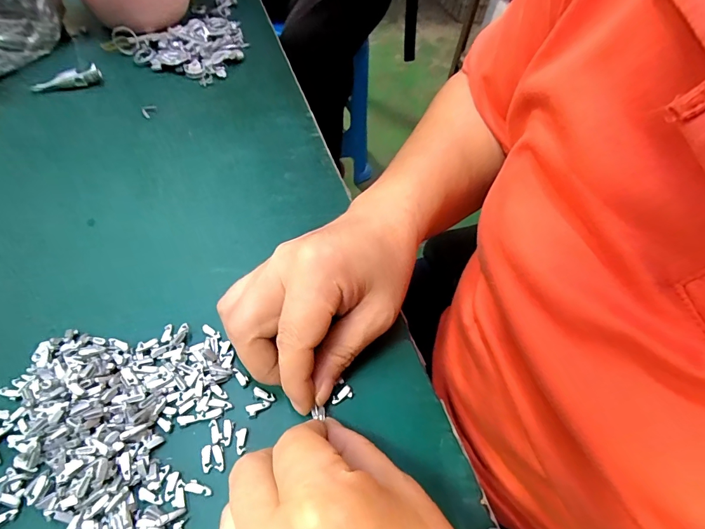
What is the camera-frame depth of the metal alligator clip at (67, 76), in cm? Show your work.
Edge pixels: (31, 87), (101, 73)
Actual size across the view ≈ 6.9 cm
Apparent size = √((101 - 31)² + (87 - 73)²) = 71 px
Focal length ≈ 390 px
Depth = focal length × actual size / apparent size = 390 × 6.9 / 71 = 37.9 cm
